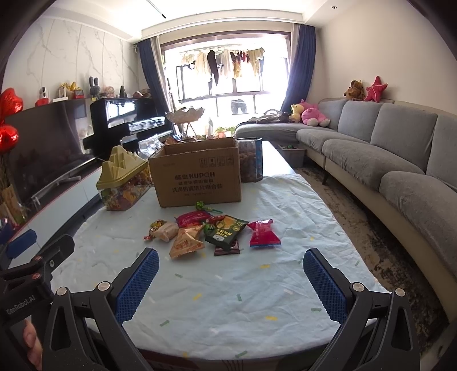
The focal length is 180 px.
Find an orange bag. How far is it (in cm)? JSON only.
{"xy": [186, 243], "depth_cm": 30.0}
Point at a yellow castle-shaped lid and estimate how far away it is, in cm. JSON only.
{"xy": [119, 168], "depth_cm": 46.0}
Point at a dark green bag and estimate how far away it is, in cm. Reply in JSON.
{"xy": [227, 233], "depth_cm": 32.6}
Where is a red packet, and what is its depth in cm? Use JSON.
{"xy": [263, 233], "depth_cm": 31.6}
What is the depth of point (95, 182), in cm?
124.3
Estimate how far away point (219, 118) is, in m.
4.147
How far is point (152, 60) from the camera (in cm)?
206.1
